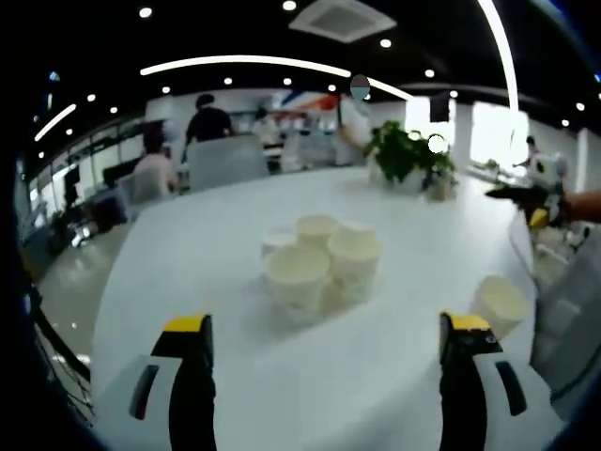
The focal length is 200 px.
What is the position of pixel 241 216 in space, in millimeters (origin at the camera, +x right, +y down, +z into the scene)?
(-226, -42, 551)

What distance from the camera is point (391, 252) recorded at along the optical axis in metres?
0.383

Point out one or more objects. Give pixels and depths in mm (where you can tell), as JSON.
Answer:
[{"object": "lone cup", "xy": [500, 303]}, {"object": "white table", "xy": [188, 244], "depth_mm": 403}]

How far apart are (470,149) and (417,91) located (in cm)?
222.7

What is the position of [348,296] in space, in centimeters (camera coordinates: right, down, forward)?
(3.9, 8.8, 25.8)

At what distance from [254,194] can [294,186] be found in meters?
0.185

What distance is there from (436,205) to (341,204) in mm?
369

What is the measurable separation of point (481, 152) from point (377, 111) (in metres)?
3.353

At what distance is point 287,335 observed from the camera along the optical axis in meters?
0.217

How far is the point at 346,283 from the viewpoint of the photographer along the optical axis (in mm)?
242

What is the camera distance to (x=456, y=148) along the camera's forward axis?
3921 millimetres

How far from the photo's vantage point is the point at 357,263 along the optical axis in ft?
0.741

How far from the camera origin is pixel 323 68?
117.20 inches

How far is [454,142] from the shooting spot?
3935 mm

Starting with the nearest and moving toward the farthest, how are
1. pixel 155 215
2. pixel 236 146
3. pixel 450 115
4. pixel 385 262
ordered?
1. pixel 385 262
2. pixel 155 215
3. pixel 236 146
4. pixel 450 115

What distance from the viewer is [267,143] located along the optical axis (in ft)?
11.798

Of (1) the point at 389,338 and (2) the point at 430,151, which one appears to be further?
(2) the point at 430,151

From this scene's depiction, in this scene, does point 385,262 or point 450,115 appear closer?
point 385,262
